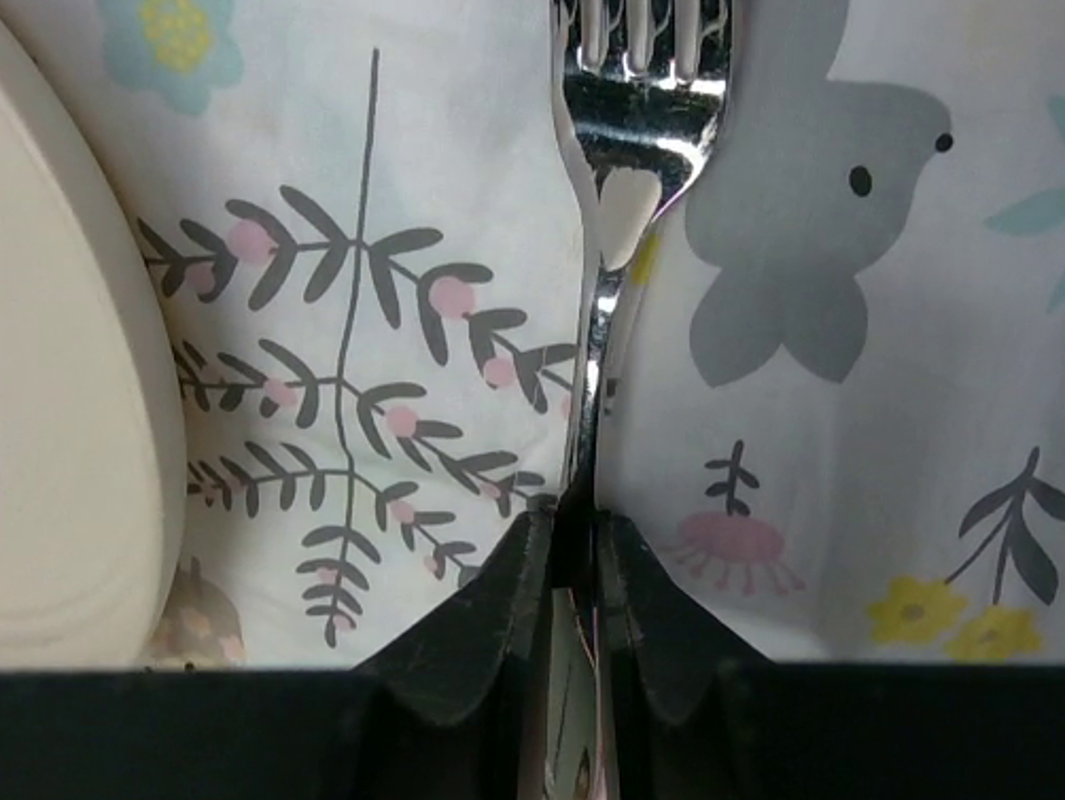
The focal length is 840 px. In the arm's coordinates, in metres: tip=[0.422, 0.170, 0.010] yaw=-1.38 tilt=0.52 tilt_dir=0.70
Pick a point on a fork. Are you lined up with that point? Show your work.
Fork: pixel (635, 113)
Spot straight below the gripper: (574, 533)
Gap right in the image ≈ 0.011 m
Gap up in the image ≈ 0.071 m
Image right, in the arm's axes = (cos(yaw), sin(yaw)) = (cos(-1.38), sin(-1.38)) = (0.190, -0.982)
Image up, in the arm's axes = (-sin(yaw), cos(yaw)) = (0.982, 0.190)
Move = gap right * image right + gap up * image up = 0.011 * (0.190, -0.982) + 0.071 * (0.982, 0.190) = (0.072, 0.003) m
New position = tip + move = (0.422, 0.170) + (0.072, 0.003) = (0.494, 0.173) m
Length of the move = sqrt(0.072^2 + 0.003^2) = 0.072 m
Lined up (within 0.02 m)? 0.072 >= 0.02, so no
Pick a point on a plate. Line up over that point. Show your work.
Plate: pixel (41, 408)
Spot straight below the gripper: (574, 533)
Gap right in the image ≈ -0.113 m
Gap up in the image ≈ 0.015 m
Image right, in the arm's axes = (cos(yaw), sin(yaw)) = (cos(-1.38), sin(-1.38)) = (0.190, -0.982)
Image up, in the arm's axes = (-sin(yaw), cos(yaw)) = (0.982, 0.190)
Move = gap right * image right + gap up * image up = -0.113 * (0.190, -0.982) + 0.015 * (0.982, 0.190) = (-0.007, 0.114) m
New position = tip + move = (0.422, 0.170) + (-0.007, 0.114) = (0.415, 0.284) m
Length of the move = sqrt((-0.007)^2 + 0.114^2) = 0.114 m
Lined up to begin with (within 0.02 m)? 0.114 >= 0.02, so no
